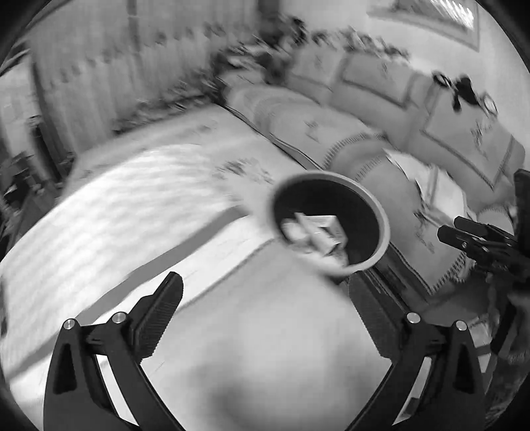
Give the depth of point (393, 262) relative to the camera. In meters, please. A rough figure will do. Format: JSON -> {"result_m": 0.78}
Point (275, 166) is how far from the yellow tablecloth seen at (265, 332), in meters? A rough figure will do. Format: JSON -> {"result_m": 1.14}
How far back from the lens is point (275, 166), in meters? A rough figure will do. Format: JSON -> {"result_m": 1.23}
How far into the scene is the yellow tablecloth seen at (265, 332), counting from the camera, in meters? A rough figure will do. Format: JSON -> {"result_m": 0.17}
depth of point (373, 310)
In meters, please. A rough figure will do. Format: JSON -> {"result_m": 0.08}
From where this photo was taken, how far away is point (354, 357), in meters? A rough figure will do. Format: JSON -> {"result_m": 0.15}
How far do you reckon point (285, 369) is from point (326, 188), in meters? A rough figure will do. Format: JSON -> {"result_m": 0.36}
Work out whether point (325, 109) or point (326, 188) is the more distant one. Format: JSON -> {"result": "point (325, 109)"}
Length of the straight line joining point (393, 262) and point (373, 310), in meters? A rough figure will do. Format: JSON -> {"result_m": 0.90}
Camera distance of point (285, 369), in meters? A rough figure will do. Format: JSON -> {"result_m": 0.15}
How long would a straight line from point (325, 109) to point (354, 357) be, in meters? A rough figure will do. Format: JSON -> {"result_m": 1.48}
